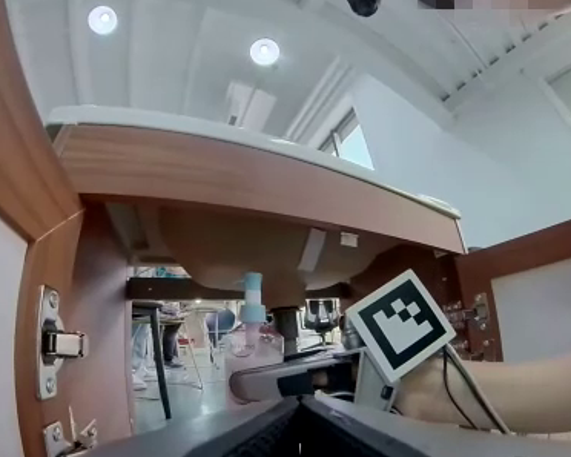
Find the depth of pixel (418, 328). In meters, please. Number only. 0.147
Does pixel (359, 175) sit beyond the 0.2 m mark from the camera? Yes
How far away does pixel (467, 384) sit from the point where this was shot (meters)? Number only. 0.125
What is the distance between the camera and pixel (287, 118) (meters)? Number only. 5.698
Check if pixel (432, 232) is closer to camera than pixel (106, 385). No
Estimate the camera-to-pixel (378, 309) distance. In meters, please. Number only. 0.161
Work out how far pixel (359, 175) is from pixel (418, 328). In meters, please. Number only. 0.201
